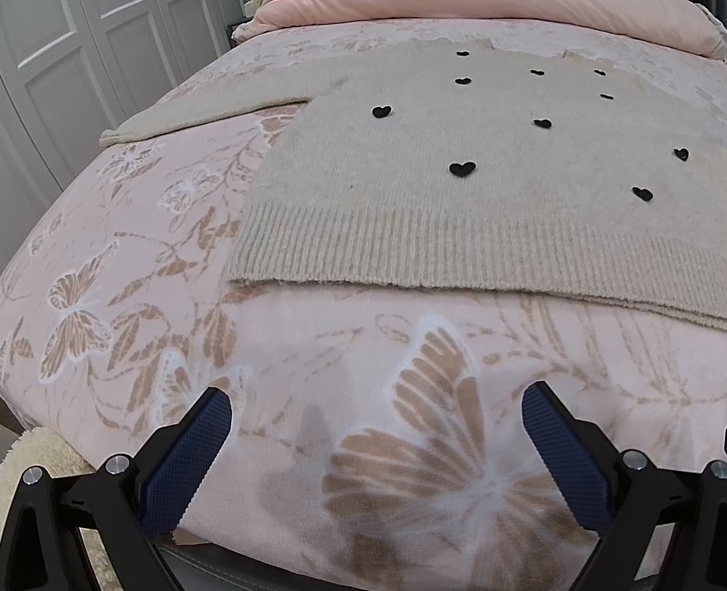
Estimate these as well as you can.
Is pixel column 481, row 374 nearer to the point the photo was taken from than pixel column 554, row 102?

Yes.

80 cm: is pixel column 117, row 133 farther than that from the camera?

No.

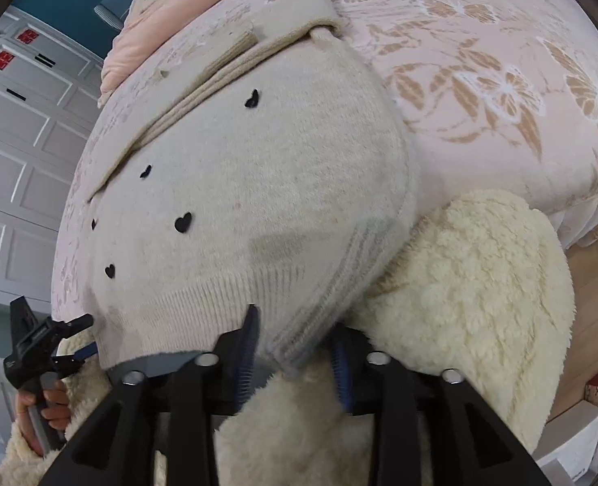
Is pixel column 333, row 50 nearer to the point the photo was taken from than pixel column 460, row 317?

No.

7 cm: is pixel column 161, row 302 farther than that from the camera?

Yes.

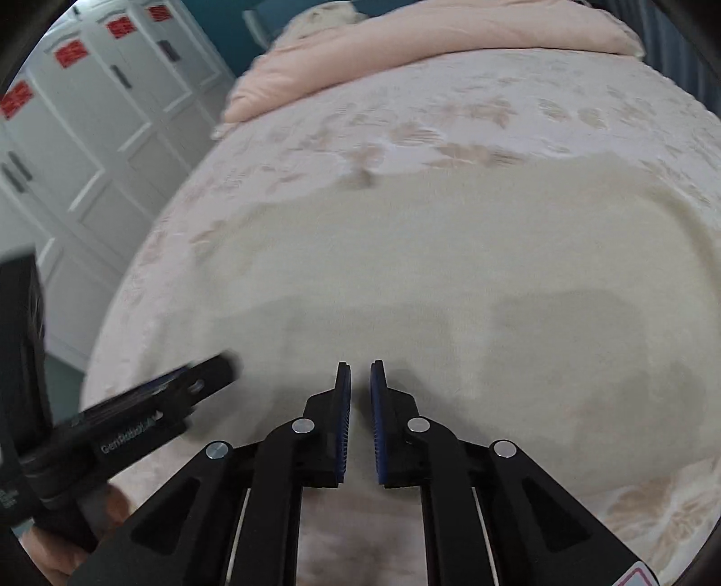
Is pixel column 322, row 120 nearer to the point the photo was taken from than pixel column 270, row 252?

No.

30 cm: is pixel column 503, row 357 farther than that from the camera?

No.

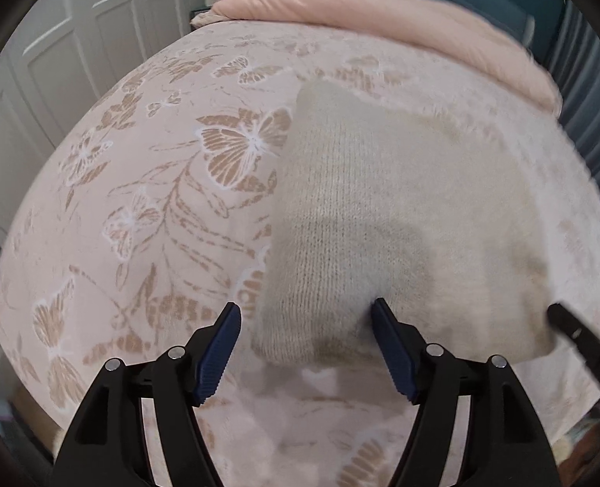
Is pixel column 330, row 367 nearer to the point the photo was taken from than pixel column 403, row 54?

Yes.

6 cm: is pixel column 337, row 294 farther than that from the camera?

Yes.

